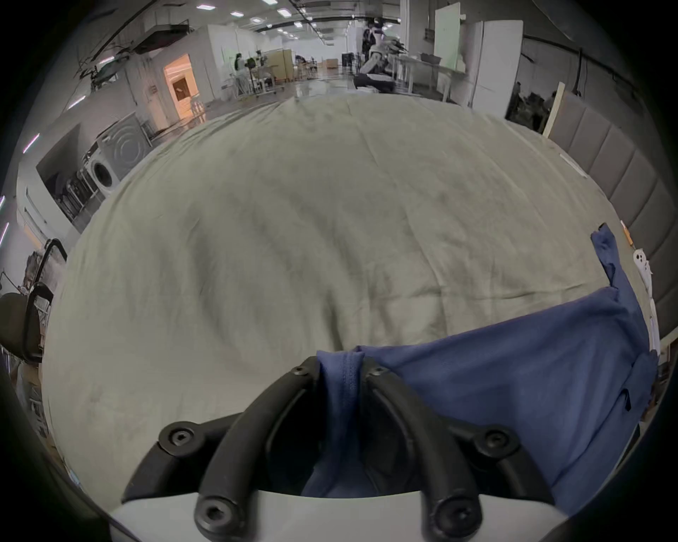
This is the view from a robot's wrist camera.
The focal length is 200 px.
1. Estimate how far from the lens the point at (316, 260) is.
approx. 13 centimetres
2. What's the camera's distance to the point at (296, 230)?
approx. 15 centimetres
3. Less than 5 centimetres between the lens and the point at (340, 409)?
no
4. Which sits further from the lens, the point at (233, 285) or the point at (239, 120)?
the point at (239, 120)
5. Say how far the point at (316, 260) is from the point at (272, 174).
approx. 12 centimetres
